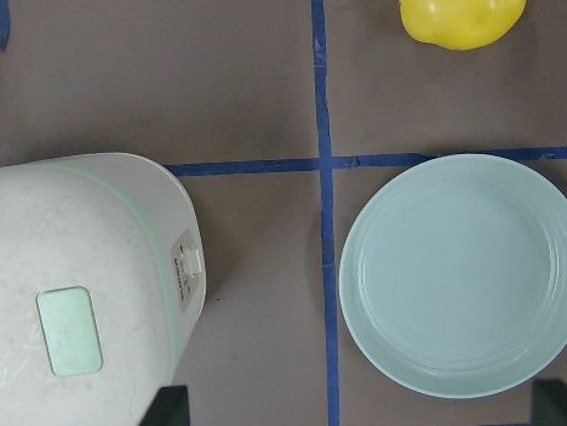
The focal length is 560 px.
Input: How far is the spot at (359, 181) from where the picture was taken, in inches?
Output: about 17.9 inches
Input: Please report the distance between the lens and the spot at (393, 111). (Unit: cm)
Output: about 44.2 centimeters
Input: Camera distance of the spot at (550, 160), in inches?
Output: about 17.4 inches
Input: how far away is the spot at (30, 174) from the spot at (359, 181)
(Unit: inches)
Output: about 9.9 inches
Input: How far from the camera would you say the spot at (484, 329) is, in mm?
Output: about 465 millimeters
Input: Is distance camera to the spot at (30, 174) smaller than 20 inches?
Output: yes
